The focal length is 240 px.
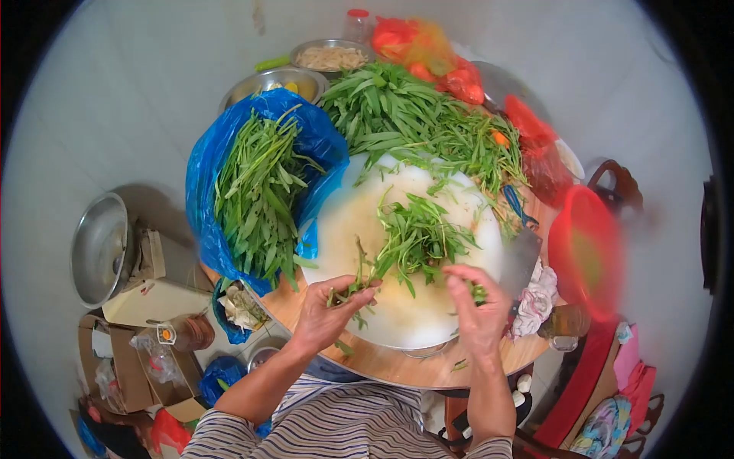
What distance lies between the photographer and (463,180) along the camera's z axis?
49.9cm

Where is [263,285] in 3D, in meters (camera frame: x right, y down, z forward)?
(-0.175, 0.093, 0.400)

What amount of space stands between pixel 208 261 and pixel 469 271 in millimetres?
394

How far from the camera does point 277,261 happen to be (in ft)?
1.360

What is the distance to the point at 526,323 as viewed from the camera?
0.385 metres

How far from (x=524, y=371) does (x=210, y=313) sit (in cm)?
150.3

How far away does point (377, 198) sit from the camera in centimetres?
47.1

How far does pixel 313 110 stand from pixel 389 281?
34.4cm

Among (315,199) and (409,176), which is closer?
(315,199)

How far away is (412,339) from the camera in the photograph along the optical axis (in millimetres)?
381

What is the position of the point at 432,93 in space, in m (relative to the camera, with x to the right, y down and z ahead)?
(0.180, -0.343, 0.479)

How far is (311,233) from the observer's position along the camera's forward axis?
43.4cm

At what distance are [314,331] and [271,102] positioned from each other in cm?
39.0

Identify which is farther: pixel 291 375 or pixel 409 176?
pixel 409 176

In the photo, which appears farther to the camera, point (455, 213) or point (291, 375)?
point (455, 213)

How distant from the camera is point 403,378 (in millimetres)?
379

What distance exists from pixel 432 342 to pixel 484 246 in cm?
22.5

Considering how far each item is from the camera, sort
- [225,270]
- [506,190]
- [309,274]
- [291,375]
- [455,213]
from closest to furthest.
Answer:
[291,375] → [225,270] → [309,274] → [455,213] → [506,190]

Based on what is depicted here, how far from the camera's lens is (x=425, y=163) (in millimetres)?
506

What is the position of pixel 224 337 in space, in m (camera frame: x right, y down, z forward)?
(-0.711, 0.547, 1.011)

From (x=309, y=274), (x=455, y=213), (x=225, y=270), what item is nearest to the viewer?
(x=225, y=270)

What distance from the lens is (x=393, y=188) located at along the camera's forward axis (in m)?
0.479

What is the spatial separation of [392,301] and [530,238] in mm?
384
